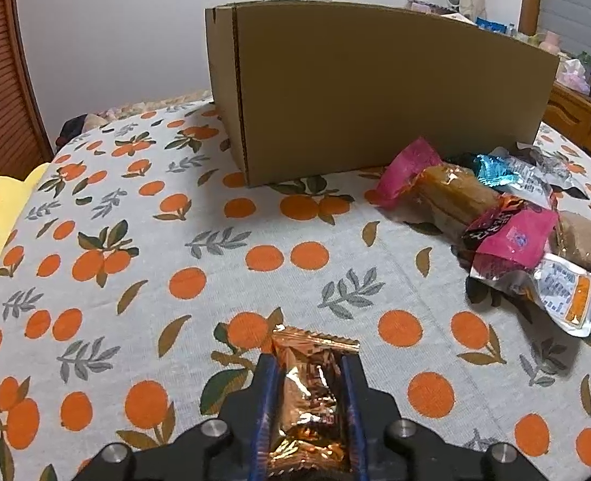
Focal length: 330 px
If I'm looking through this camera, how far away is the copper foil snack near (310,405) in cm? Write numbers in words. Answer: Ten centimetres.
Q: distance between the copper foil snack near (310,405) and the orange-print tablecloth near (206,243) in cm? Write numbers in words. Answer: Eleven centimetres.
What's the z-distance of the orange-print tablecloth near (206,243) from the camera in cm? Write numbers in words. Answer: Nineteen centimetres.
